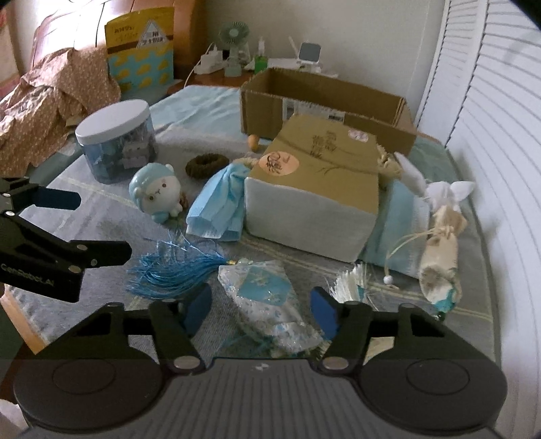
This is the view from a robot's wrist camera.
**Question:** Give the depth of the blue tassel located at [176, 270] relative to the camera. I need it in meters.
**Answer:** About 0.187 m from the camera.

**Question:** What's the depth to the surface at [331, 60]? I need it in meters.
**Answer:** I'd say 0.771 m.

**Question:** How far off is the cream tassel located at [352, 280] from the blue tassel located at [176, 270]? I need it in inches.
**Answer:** Around 5.3 in, point to point.

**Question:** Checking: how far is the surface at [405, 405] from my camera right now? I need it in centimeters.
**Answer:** Approximately 3.7 cm.

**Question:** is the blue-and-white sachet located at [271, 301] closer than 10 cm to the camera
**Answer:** No

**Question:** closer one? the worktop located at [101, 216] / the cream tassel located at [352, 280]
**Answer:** The cream tassel, it seems.

